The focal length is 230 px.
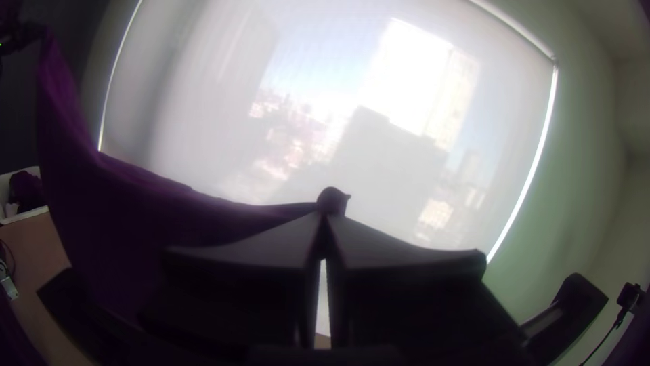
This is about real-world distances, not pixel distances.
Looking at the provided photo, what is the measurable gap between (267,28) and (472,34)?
63.6 cm

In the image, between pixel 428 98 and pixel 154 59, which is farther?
pixel 154 59

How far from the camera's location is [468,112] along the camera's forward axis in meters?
0.581

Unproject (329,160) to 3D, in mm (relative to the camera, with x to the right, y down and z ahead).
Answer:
(10, 14, 657)

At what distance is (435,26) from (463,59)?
129 mm

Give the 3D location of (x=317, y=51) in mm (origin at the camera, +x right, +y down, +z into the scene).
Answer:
(-22, -296, 616)

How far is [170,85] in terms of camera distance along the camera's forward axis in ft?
2.306

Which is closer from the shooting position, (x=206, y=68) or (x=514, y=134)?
(x=514, y=134)

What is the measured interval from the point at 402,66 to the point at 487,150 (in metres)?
0.362

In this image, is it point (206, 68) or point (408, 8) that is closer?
point (408, 8)

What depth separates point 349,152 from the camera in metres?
0.646

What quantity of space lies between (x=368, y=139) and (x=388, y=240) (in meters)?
0.588

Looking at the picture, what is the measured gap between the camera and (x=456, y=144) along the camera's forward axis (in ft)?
1.969

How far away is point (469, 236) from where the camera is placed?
0.628 metres

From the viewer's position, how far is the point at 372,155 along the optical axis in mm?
638

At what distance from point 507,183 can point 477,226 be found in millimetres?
177

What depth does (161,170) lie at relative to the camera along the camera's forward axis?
2.486ft

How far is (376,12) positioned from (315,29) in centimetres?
18.7

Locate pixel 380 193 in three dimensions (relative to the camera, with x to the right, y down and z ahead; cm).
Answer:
(15.6, 11.0, 65.0)

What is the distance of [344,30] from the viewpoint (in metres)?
0.596

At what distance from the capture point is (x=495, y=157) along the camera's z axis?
58.5cm
